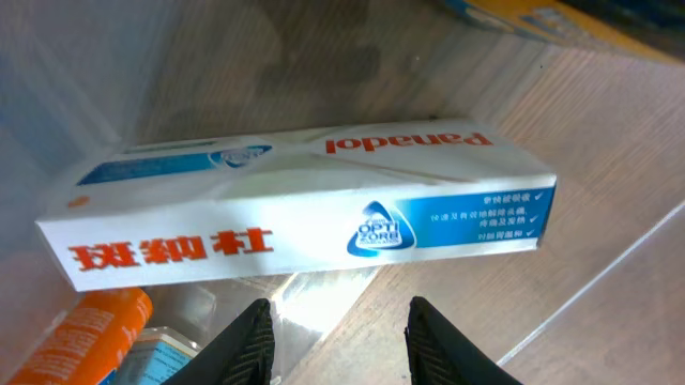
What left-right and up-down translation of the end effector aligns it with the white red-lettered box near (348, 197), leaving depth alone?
About 0.2 centimeters to the right and 3.6 centimeters up.
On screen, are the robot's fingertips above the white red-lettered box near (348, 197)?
No.
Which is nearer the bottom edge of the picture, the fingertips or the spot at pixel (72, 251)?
The fingertips are closer to the bottom edge than the spot at pixel (72, 251).
